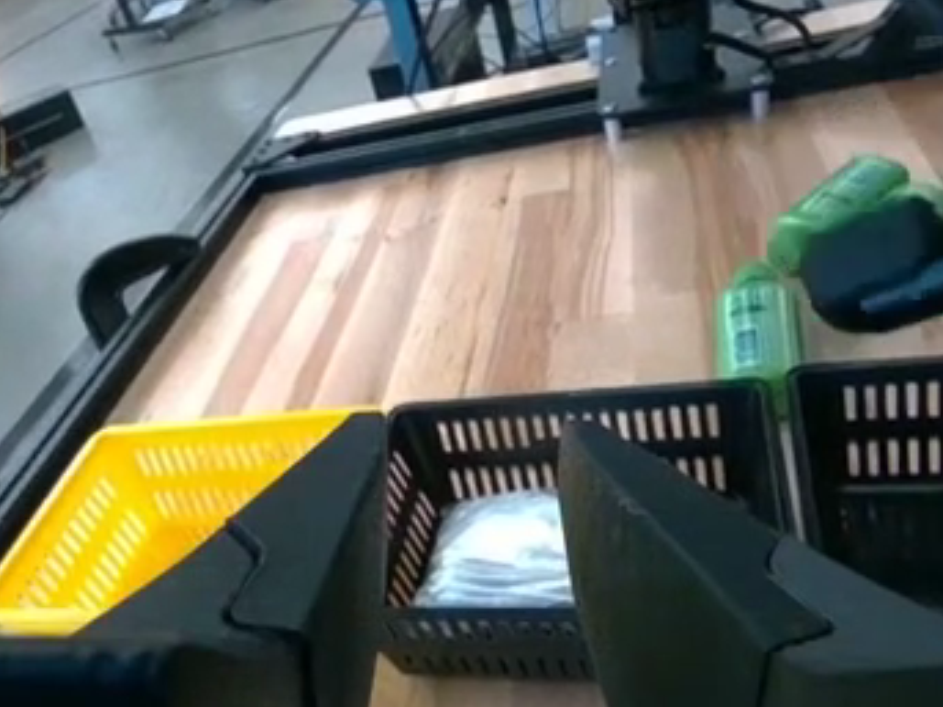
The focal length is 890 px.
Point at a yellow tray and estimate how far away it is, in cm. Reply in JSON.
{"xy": [158, 480], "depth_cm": 42.8}
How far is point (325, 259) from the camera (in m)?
0.654
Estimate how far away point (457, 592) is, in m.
0.314
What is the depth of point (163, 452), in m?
0.421
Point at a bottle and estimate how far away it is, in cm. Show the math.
Location: (853, 177)
Edges: (768, 259), (892, 159)
Apparent size = √((892 - 768)² + (259 - 159)²) = 159 px
Actual size ≈ 8.9 cm
Depth = focal length × actual size / apparent size = 890 × 8.9 / 159 = 49.8 cm
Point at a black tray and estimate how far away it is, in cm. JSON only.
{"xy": [468, 447], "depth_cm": 37.7}
